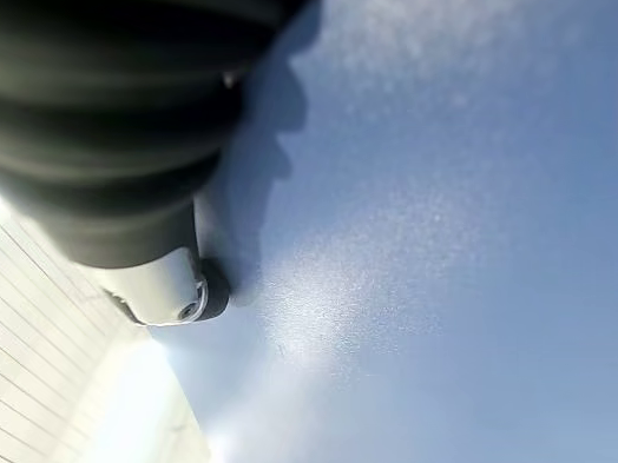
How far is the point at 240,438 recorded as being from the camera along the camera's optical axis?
164 millimetres

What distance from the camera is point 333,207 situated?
8.6 centimetres

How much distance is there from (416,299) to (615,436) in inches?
2.29

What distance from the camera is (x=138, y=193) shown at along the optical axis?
6.9cm

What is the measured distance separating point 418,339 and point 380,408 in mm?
35

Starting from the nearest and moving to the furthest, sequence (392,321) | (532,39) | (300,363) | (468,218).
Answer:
(532,39) < (468,218) < (392,321) < (300,363)

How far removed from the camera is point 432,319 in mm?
97

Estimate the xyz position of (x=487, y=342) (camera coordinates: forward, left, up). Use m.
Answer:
(0.093, -0.046, -0.028)

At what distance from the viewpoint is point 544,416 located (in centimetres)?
9.7

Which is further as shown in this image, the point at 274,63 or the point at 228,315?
the point at 228,315

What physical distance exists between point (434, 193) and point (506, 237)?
0.017 metres

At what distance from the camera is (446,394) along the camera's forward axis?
109 mm

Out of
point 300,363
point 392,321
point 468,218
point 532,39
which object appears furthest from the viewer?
point 300,363

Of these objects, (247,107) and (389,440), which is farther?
(389,440)

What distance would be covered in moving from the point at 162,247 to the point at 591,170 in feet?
0.272

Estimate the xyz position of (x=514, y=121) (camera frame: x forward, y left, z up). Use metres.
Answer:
(0.062, -0.033, 0.018)

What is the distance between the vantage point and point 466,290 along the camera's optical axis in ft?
0.289

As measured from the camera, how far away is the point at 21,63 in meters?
0.052

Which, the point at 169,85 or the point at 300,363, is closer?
the point at 169,85

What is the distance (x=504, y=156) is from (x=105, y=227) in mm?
74

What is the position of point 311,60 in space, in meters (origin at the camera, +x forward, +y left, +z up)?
(0.070, 0.000, 0.031)

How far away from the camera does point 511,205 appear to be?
0.071m
